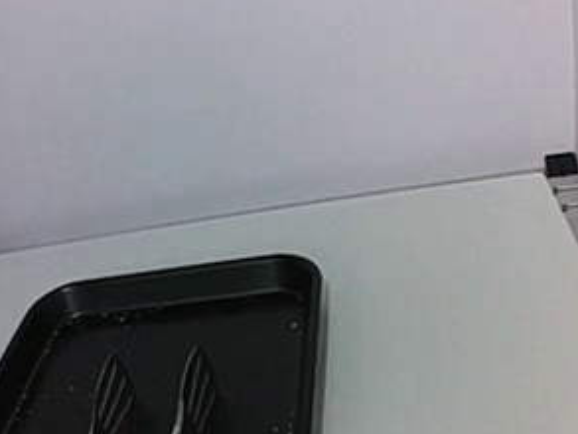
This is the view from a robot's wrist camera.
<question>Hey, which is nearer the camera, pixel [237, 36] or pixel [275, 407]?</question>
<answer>pixel [275, 407]</answer>
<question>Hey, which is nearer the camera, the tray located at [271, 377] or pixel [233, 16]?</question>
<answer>tray located at [271, 377]</answer>
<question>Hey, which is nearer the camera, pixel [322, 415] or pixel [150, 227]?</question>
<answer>pixel [322, 415]</answer>
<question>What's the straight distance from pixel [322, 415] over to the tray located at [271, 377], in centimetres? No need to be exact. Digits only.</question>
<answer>5</answer>
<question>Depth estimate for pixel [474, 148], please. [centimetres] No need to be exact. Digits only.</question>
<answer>61</answer>
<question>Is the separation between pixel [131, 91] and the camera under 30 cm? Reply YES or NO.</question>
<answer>NO</answer>
